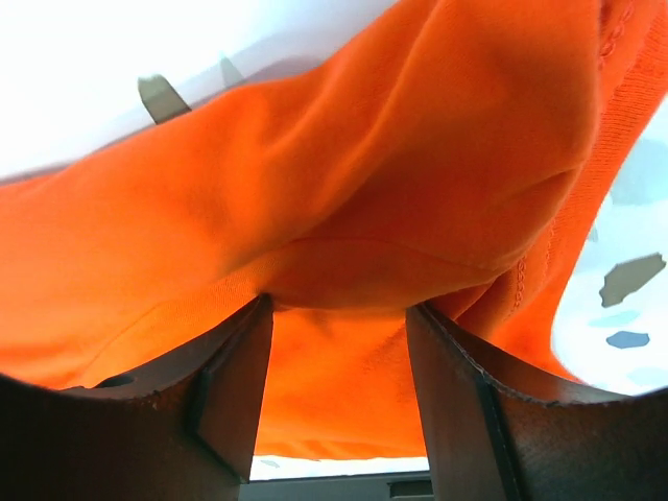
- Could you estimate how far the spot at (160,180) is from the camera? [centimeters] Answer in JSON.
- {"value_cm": 11.1}
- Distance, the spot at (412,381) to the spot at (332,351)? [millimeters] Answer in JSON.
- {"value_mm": 34}
